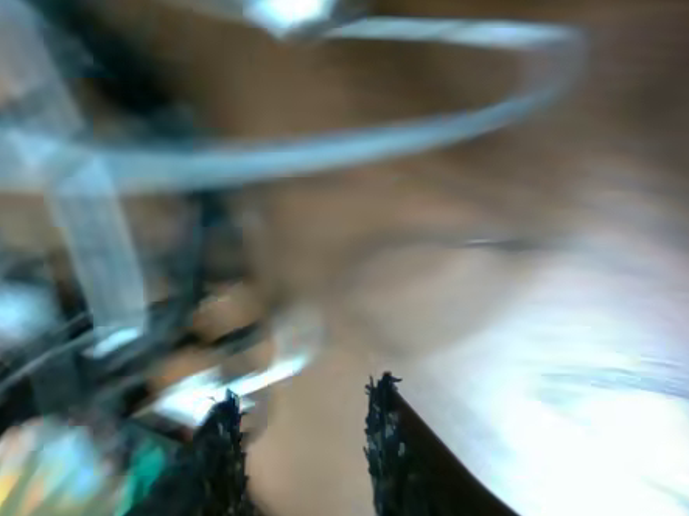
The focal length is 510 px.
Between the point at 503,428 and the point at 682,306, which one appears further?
the point at 503,428

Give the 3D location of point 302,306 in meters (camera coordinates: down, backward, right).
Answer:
(0.023, -0.238, -0.020)

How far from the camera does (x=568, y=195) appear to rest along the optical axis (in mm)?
157

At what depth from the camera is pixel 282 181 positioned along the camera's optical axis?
0.772 ft

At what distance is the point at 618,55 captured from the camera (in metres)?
0.14

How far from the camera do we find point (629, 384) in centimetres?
15.4

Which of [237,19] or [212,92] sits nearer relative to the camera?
[237,19]

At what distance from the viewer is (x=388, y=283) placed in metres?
0.20

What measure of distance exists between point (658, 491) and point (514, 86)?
12.5cm

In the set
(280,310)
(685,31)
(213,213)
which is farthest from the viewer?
(213,213)

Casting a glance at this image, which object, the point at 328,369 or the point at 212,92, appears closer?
the point at 328,369

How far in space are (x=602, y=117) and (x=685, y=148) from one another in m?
0.02

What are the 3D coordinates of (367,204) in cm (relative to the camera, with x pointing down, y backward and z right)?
(-2.1, -20.5, 0.9)

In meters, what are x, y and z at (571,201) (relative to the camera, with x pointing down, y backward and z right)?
(-0.017, -0.156, 0.066)

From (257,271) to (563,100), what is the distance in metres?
0.16

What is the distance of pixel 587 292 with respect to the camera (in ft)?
0.52

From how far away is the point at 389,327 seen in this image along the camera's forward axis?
0.677ft

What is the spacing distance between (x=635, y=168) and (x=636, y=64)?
0.03 meters

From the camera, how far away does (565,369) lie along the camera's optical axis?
0.540ft

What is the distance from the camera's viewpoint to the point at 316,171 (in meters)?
0.22

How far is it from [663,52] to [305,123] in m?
0.13

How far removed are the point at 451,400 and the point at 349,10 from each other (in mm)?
154

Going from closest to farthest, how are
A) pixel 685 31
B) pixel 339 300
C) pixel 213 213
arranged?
pixel 685 31 → pixel 339 300 → pixel 213 213
